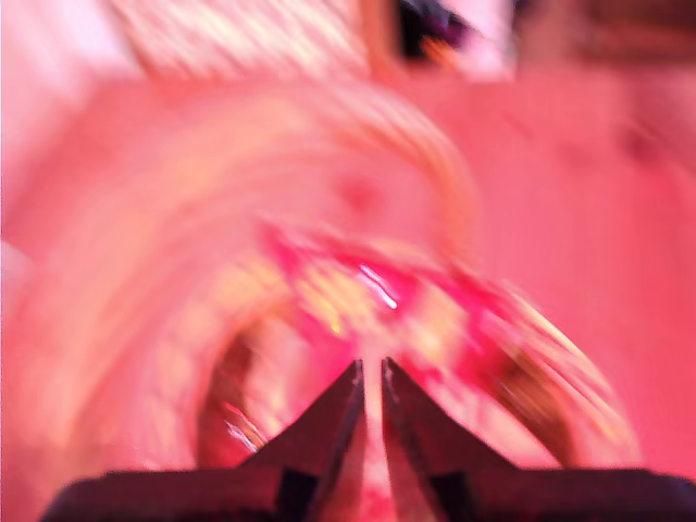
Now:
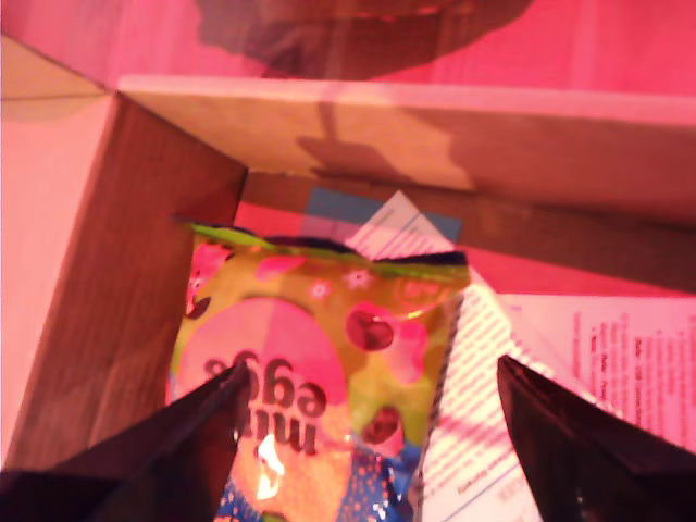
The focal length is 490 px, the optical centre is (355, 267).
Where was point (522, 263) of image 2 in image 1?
out of view
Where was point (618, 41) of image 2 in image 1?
out of view
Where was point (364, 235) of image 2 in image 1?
out of view
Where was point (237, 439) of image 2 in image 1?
on the gripper
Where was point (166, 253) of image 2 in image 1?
out of view
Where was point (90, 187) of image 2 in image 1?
out of view
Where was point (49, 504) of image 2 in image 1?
on the gripper
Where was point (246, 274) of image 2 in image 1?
out of view
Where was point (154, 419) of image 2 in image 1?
on the gripper
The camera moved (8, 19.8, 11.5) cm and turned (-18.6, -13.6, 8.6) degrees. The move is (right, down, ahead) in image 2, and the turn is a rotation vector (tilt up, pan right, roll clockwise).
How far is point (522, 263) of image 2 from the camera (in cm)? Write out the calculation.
In image 1: out of view, so can't triangulate
Estimated depth ≈ 15.0 cm
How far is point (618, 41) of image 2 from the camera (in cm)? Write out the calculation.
In image 1: out of view, so can't triangulate
Estimated depth ≈ 14.8 cm
